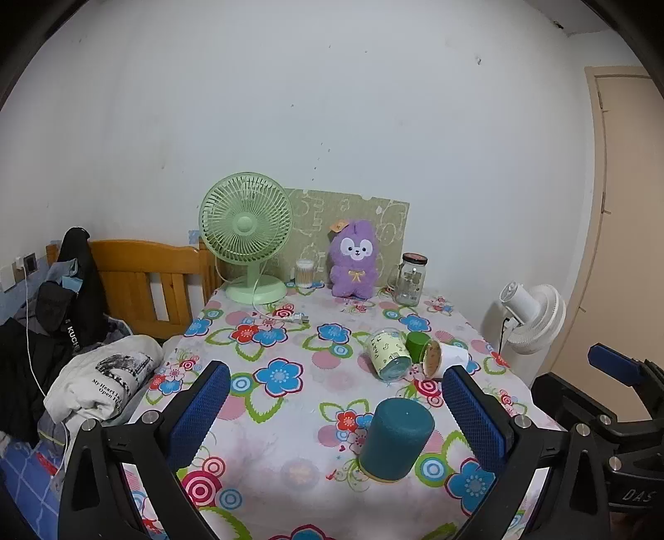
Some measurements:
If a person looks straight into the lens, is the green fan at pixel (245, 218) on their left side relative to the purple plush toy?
no
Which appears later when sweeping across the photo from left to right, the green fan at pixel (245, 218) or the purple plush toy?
the purple plush toy
